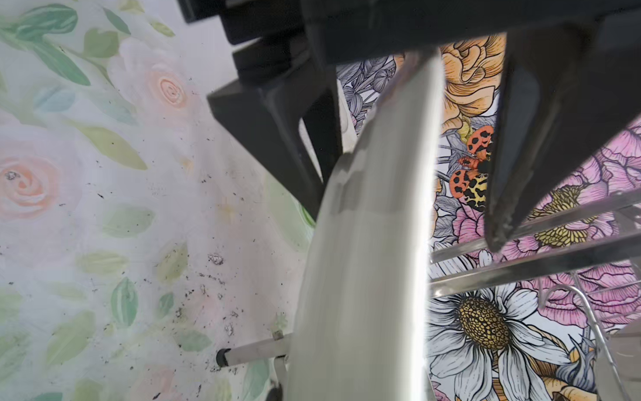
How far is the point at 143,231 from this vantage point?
25.4 centimetres

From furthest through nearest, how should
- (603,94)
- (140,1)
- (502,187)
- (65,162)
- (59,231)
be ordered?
(140,1), (65,162), (59,231), (502,187), (603,94)

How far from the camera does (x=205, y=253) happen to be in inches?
11.58

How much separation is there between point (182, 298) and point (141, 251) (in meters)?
0.053

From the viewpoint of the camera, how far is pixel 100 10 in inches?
11.95

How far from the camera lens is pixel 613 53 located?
0.058 m

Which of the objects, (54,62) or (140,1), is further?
(140,1)

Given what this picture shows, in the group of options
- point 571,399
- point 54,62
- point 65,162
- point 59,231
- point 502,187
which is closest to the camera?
point 502,187

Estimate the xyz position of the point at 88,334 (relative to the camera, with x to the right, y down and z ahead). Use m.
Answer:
(-0.170, 0.091, 0.195)

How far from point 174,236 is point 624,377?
0.361m

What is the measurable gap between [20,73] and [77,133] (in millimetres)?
52

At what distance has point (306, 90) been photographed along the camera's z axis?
95 millimetres

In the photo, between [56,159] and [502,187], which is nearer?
[502,187]

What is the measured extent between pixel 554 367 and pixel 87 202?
73.4cm

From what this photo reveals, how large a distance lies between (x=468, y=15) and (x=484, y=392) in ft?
2.376

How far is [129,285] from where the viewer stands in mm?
228

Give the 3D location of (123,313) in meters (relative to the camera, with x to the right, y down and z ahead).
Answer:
(-0.158, 0.084, 0.217)

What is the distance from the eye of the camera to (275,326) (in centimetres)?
33.1

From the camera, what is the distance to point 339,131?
0.422ft

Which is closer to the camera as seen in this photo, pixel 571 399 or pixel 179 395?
pixel 179 395

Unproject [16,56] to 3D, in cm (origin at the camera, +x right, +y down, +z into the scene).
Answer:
(-23.8, -10.4, 22.9)

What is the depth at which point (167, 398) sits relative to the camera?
0.715ft

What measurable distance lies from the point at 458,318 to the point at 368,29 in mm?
675
